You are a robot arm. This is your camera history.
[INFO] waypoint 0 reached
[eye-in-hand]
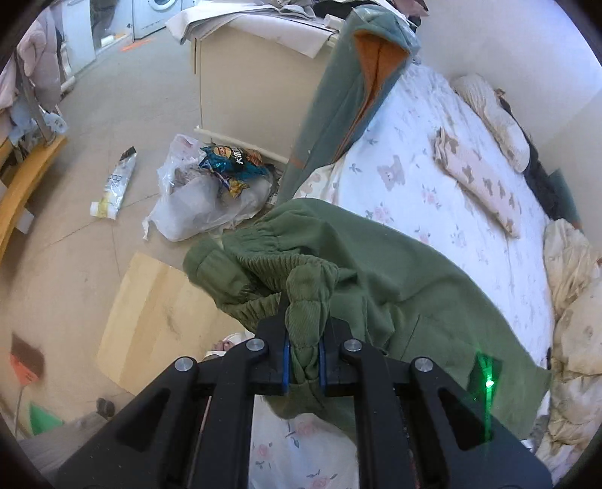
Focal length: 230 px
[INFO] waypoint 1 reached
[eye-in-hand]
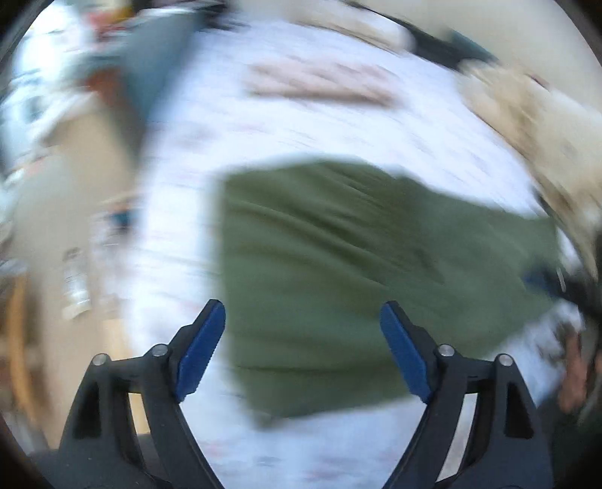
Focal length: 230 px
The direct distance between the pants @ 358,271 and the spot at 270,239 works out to 4 inches.
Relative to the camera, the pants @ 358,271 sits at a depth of 9 inches.
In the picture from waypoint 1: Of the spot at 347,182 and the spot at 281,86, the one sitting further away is the spot at 281,86.
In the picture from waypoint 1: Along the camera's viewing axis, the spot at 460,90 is 24 inches out.
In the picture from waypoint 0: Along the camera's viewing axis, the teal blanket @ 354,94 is 9 inches out.
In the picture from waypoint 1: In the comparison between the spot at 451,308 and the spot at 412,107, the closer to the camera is the spot at 451,308.
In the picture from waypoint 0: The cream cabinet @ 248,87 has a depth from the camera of 19 inches.
